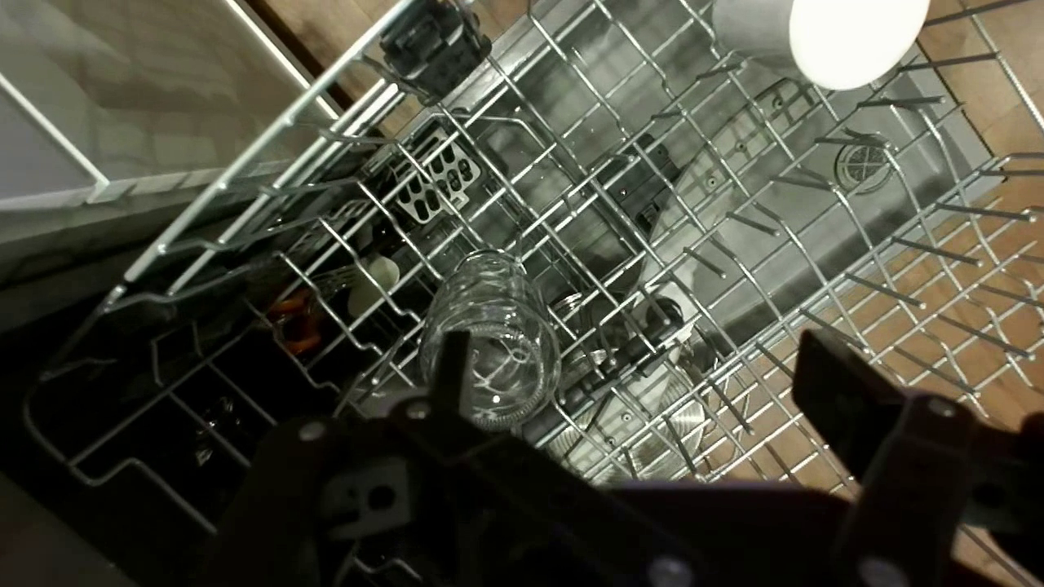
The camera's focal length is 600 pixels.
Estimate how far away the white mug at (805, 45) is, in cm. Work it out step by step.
True size ≈ 10.7 cm
Edge pixels: (725, 45), (912, 45)
Size in pixels = 912 - 725 = 187 px
Distance = focal length · true size / size in pixels = 600 · 10.7 / 187 = 34.3 cm
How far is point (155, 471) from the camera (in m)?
0.33
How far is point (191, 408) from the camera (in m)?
0.38
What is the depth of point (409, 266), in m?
0.70
